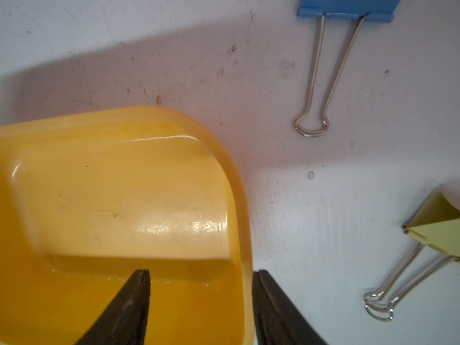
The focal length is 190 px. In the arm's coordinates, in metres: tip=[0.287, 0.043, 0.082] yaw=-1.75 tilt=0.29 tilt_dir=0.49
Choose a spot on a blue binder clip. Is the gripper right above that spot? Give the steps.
Blue binder clip: pixel (361, 9)
Going straight down, the gripper lands at: (223, 215)
Error right in the picture ~ 0.077 m
Error up in the picture ~ 0.130 m
Picture right, in the arm's axes = (cos(yaw), sin(yaw)) = (cos(-1.75), sin(-1.75)) = (-0.178, -0.984)
Picture up, in the arm's axes = (-sin(yaw), cos(yaw)) = (0.984, -0.178)
Move = error right * picture right + error up * picture up = 0.077 * (-0.178, -0.984) + 0.130 * (0.984, -0.178) = (0.114, -0.099) m
Goal = tip + move = (0.287, 0.043) + (0.114, -0.099) = (0.401, -0.056) m
Length of the move = sqrt(0.114**2 + (-0.099)**2) = 0.151 m
Lined up (within 0.02 m)? 0.151 >= 0.02, so no
